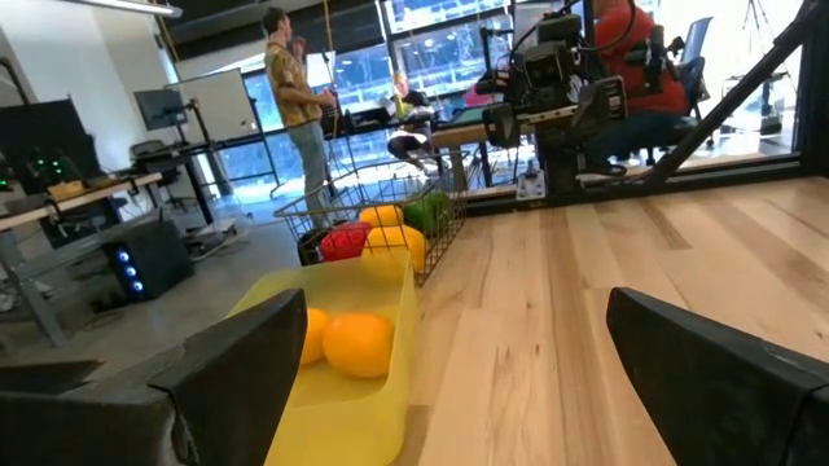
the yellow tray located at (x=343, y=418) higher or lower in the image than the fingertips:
lower
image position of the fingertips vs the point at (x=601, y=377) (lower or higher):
higher
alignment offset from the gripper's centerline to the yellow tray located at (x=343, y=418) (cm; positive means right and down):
-5.8, 14.5
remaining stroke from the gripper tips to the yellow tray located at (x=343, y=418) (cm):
11.5
